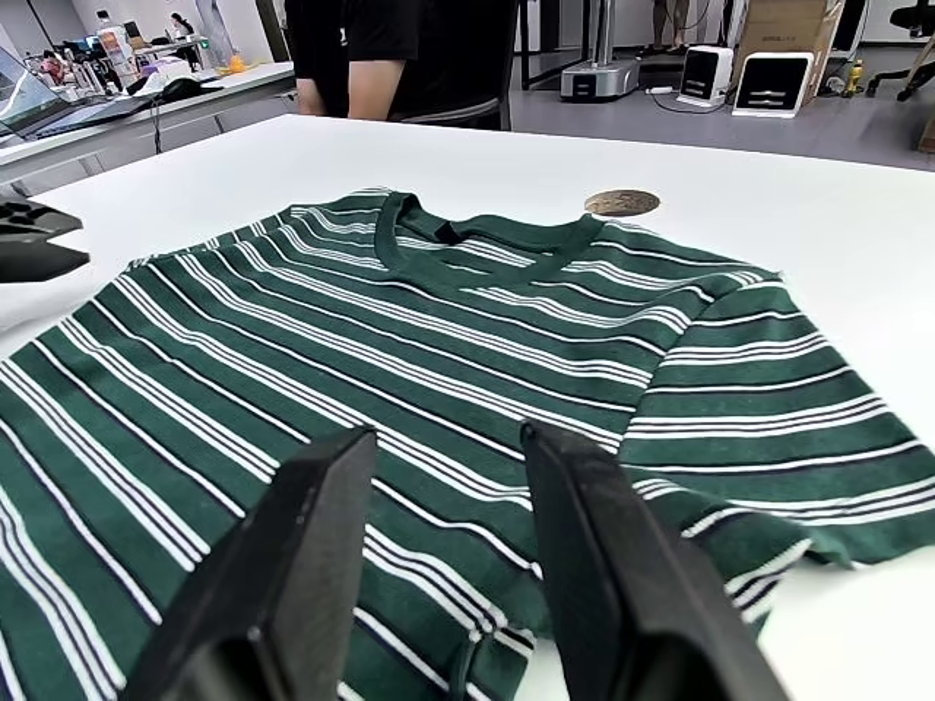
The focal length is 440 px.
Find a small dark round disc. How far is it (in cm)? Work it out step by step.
Location: (623, 200)
Edges: (585, 203), (659, 203)
Size in pixels = 659 − 585 = 74 px
True size ≈ 4.9 cm
Distance = focal length × true size / size in pixels = 440 × 4.9 / 74 = 29.1 cm
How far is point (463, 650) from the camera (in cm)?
12.0
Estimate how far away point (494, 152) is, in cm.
42.8
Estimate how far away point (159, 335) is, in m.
0.272
